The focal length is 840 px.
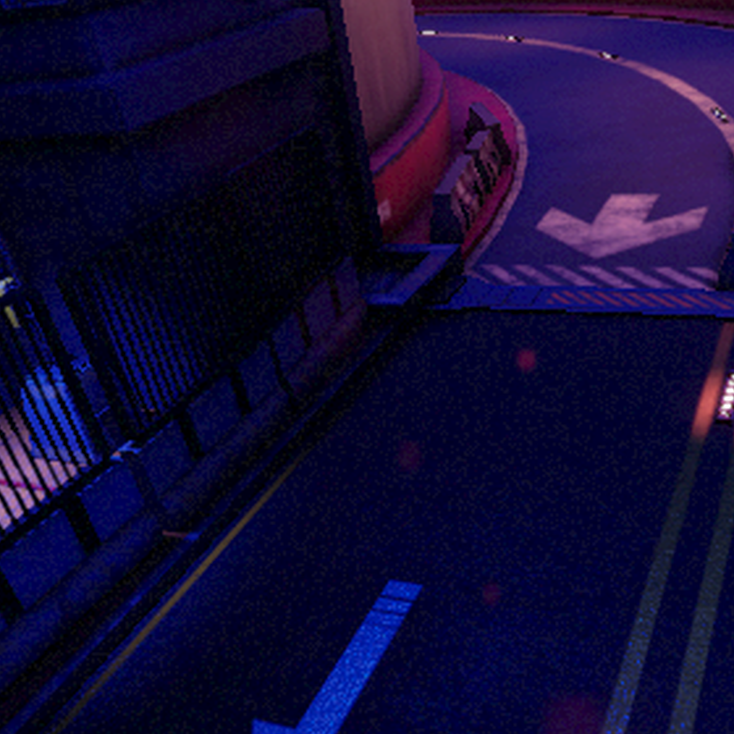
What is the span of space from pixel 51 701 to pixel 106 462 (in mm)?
2344

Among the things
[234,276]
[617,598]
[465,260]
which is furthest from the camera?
[465,260]

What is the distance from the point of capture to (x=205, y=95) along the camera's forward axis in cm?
1052

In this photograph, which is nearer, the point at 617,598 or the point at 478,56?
the point at 617,598

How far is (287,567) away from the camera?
8445mm

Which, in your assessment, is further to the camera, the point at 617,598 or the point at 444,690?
the point at 617,598

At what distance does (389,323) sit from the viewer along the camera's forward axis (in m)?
13.0

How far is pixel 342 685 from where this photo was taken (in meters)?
6.83

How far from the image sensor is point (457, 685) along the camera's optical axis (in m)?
6.57

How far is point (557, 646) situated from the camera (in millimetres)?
6746

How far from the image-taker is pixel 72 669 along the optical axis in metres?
7.40

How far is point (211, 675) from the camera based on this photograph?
23.8 ft

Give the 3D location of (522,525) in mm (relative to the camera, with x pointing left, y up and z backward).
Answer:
(-1612, -1645, -8333)

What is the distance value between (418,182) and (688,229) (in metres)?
5.62

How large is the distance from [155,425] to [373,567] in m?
2.71

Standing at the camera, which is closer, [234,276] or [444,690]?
[444,690]

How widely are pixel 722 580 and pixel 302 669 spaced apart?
12.6 ft

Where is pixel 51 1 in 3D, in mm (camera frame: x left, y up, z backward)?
(3173, 3604, -10027)

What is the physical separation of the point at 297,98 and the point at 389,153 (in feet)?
14.7

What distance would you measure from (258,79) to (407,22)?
386 inches

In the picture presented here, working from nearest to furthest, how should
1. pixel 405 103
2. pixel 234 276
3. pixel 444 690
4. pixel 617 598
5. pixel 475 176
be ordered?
pixel 444 690, pixel 617 598, pixel 234 276, pixel 475 176, pixel 405 103

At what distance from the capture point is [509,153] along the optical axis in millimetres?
19715

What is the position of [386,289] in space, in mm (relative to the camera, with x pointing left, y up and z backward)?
(-391, 1129, -14214)
